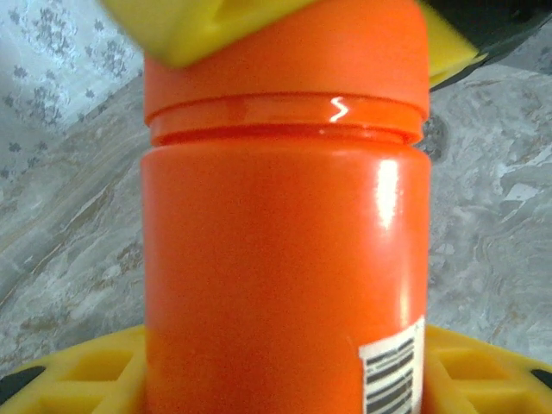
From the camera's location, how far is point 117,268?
12.27 inches

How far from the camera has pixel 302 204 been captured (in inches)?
1.87

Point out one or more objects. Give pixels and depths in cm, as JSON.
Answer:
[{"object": "orange pill bottle", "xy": [285, 259], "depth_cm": 4.8}]

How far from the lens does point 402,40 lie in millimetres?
52

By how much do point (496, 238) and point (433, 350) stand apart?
0.29 m

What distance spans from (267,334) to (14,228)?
0.40 metres

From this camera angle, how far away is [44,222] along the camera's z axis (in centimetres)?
34.8

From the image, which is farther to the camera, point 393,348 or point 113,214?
point 113,214

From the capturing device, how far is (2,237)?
1.115 feet

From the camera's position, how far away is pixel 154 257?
57mm

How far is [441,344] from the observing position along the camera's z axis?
0.07m

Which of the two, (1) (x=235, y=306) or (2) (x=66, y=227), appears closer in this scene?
(1) (x=235, y=306)

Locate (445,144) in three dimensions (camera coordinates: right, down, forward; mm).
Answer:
(187, -71, 381)

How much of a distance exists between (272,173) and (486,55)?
0.08 metres

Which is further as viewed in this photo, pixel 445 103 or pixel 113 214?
pixel 445 103

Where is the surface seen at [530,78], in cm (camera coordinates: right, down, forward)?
(33.1, -17.1, 44.4)

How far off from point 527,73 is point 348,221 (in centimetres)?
54.7

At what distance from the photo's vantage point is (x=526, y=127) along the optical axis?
391mm
